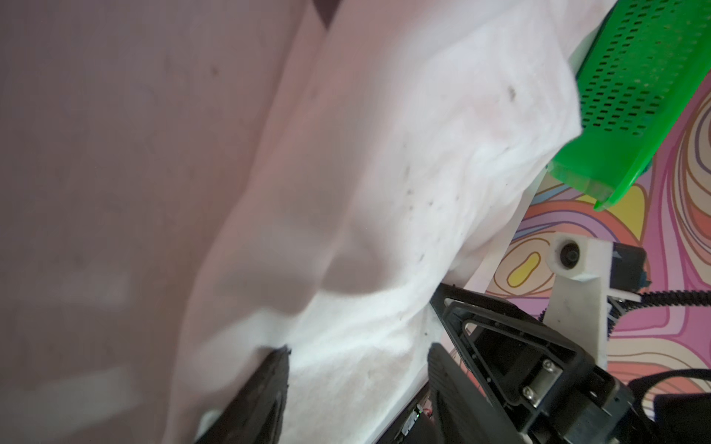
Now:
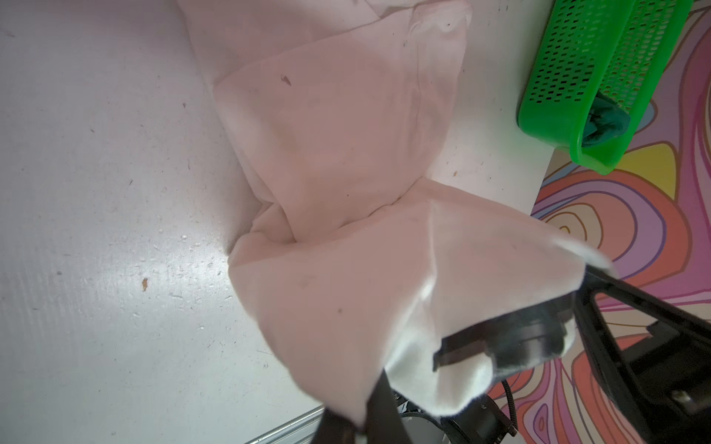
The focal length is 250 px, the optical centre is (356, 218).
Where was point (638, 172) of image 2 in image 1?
[610, 209]
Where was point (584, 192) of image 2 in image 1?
[558, 221]
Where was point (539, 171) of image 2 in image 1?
[531, 196]
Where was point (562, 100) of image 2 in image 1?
[616, 130]
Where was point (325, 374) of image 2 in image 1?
moved
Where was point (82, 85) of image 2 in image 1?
out of view
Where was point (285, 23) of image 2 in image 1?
out of view
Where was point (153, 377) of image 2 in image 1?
out of view
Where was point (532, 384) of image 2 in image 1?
hidden
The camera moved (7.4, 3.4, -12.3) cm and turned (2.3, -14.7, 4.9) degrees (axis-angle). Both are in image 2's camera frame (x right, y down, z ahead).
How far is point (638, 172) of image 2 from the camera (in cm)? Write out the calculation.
In image 1: (610, 209)
Lens distortion: small
Corrected for the turn = (610, 209) rotated by (-2.3, 14.7, -4.9) degrees = (788, 184)
Disparity in x = 788 − 638 = 150 px
Pixels from centre = 788 − 356 = 432 px
Depth = (focal length × move right − pixels from centre × move ahead) ÷ disparity = (250 × 7.4 − 432 × (-12.3)) ÷ 150 = (1850 − (-5313.6)) ÷ 150 = 7163.6 ÷ 150 = 47.8 cm
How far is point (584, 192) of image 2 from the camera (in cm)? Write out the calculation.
In image 1: (558, 221)
Lens distortion: small
Corrected for the turn = (558, 221) rotated by (-2.3, 14.7, -4.9) degrees = (695, 208)
Disparity in x = 695 − 584 = 111 px
Pixels from centre = 695 − 356 = 339 px
Depth = (focal length × move right − pixels from centre × move ahead) ÷ disparity = (250 × 7.4 − 339 × (-12.3)) ÷ 111 = (1850 − (-4169.7)) ÷ 111 = 6019.7 ÷ 111 = 54.2 cm
